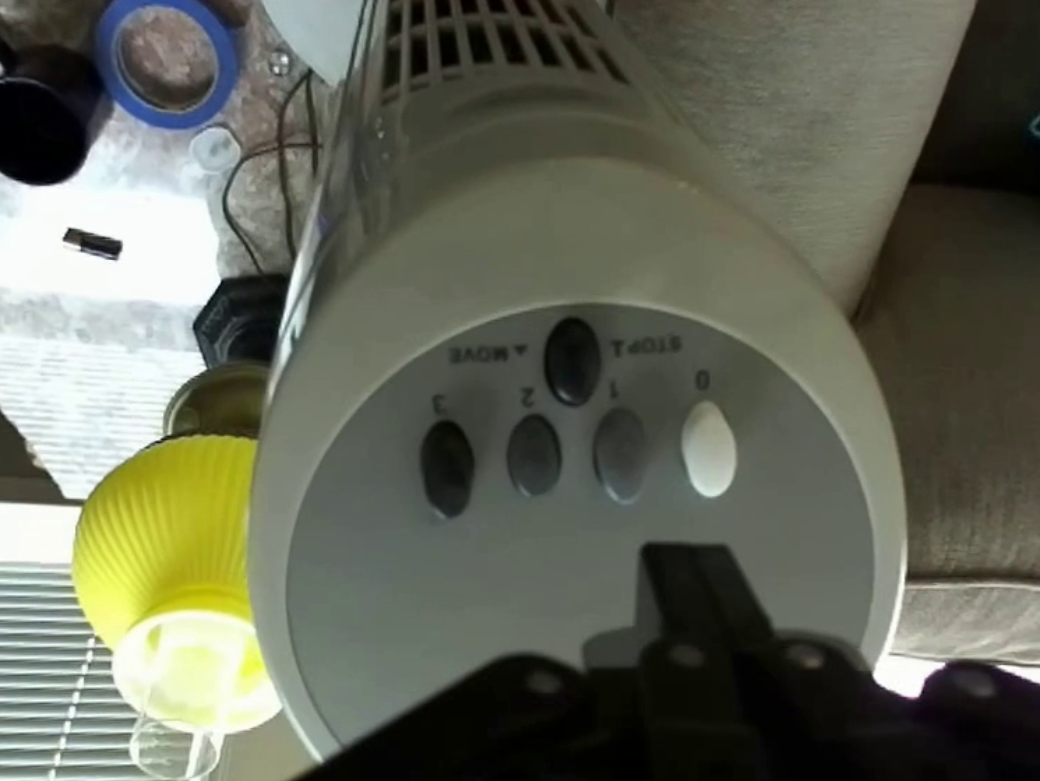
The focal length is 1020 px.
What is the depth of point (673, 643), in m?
0.13
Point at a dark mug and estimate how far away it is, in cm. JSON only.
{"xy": [43, 99], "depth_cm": 76.2}
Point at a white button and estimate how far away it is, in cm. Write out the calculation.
Pixel: (707, 438)
Edge pixels: (709, 401), (709, 496)
Apparent span = 496 - 401 = 95 px
Actual span ≈ 1.9 cm
Depth = focal length · actual span / apparent span = 1020 · 1.9 / 95 = 20.4 cm
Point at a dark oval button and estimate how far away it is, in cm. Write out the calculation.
Pixel: (571, 351)
Edge pixels: (573, 319), (573, 405)
Apparent span = 405 - 319 = 86 px
Actual span ≈ 1.7 cm
Depth = focal length · actual span / apparent span = 1020 · 1.7 / 86 = 20.2 cm
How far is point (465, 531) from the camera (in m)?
0.21
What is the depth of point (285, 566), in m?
0.21
